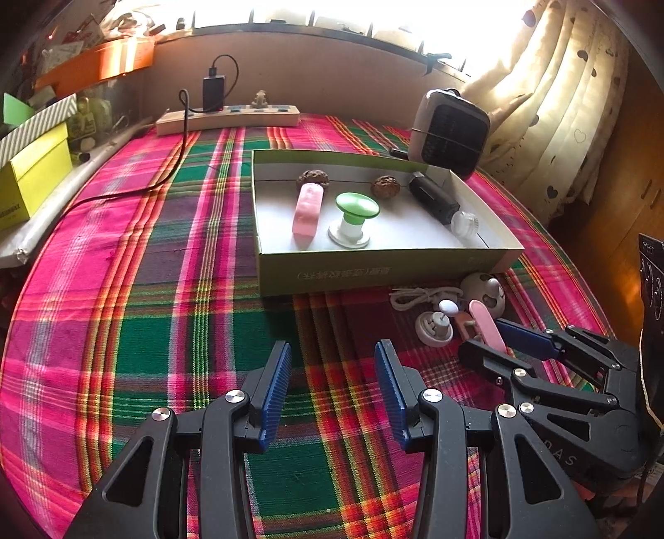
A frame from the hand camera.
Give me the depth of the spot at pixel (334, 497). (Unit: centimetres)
around 8.8 centimetres

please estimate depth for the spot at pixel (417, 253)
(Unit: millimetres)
around 151 millimetres

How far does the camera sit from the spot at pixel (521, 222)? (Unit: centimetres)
around 33.3 centimetres

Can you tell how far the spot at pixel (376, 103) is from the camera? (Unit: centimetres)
around 51.5 centimetres

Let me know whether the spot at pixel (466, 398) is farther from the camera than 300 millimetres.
no

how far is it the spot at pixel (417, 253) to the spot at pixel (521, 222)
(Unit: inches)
around 13.0 inches

